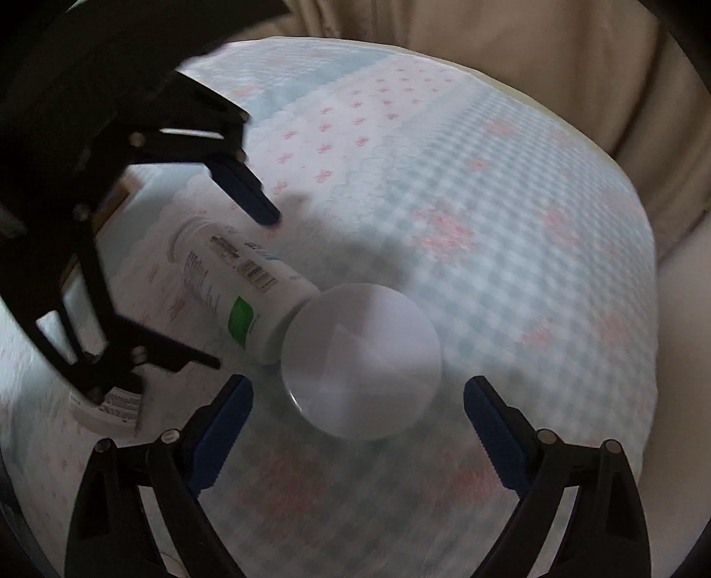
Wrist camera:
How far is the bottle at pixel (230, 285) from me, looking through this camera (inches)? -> Approximately 4.8 in.
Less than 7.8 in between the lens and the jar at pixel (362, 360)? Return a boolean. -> true
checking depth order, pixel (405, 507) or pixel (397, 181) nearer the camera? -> Pixel (405, 507), by the look of it.
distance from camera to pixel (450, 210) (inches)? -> That's 7.7 in.
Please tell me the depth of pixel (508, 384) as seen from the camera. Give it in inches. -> Somewhere near 5.6 in.
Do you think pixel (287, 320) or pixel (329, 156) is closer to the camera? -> Should be pixel (287, 320).
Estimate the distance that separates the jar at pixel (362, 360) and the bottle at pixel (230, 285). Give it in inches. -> It comes to 2.8 in.
